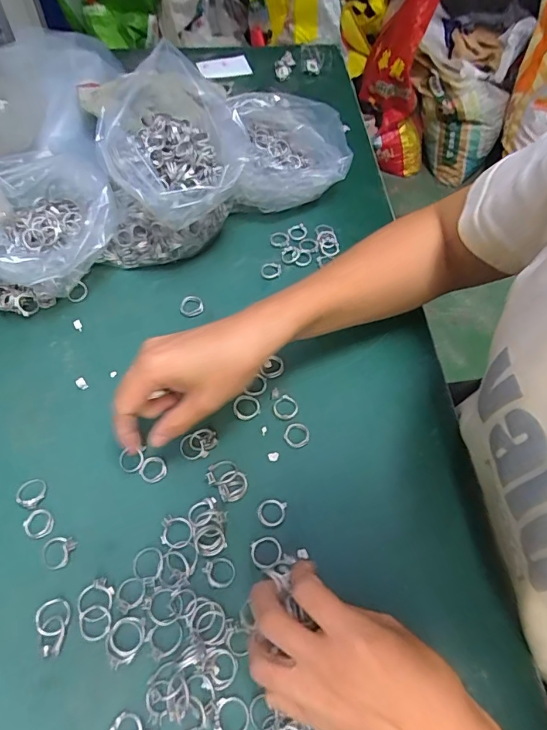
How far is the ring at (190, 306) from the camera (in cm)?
44.5
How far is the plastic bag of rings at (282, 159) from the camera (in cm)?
52.3
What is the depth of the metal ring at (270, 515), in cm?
34.2
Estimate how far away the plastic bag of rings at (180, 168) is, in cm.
46.6
